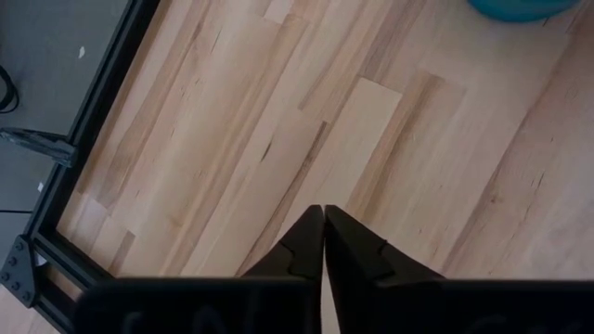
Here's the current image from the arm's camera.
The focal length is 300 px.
> Relative to the gripper, how far over to the left or right is the black frame rail at pixel (25,281)? Use a full sentence.
The off-center distance of the black frame rail at pixel (25,281) from the gripper centerline is 326 mm to the left.
> gripper cam: up or down to line up with the black frame rail at pixel (25,281)? Use a full sentence.
Judging by the wrist camera, the tool tip reaches alignment with the black frame rail at pixel (25,281) by moving down.
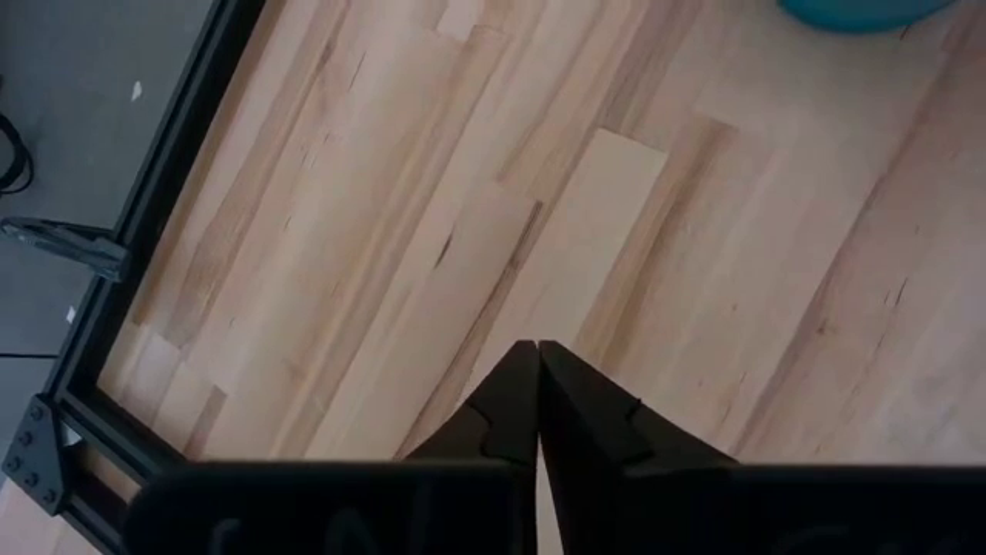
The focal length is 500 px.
> Relative to the gripper, how far over to the left or right is the black frame rail at pixel (73,407)? Use a full sentence.
The off-center distance of the black frame rail at pixel (73,407) from the gripper centerline is 312 mm to the left.
> gripper cam: up or down to line up with the black frame rail at pixel (73,407)? Use a full sentence.
Judging by the wrist camera, the tool tip reaches alignment with the black frame rail at pixel (73,407) by moving down.
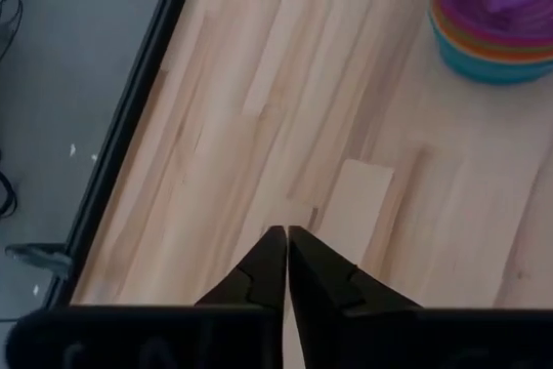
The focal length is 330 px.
> Relative to the gripper, how far over to the left or right is the blue bowl at pixel (490,72)? Use a full sentence.
The off-center distance of the blue bowl at pixel (490,72) from the gripper centerline is 154 mm to the right.
> gripper cam: up or down to line up with the blue bowl at pixel (490,72)? Use a full sentence.
Judging by the wrist camera, the tool tip reaches alignment with the blue bowl at pixel (490,72) by moving up.
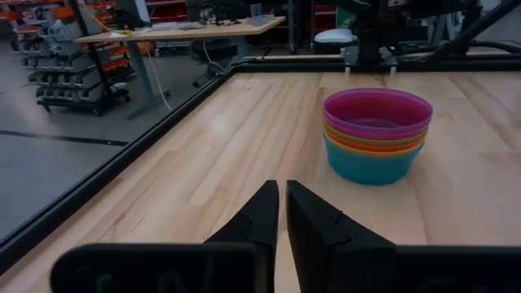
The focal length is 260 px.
> Relative to the gripper, how far over to the left or right is the purple bowl at pixel (368,110)? Use a full sentence.
The off-center distance of the purple bowl at pixel (368,110) from the gripper centerline is 133 mm to the right.
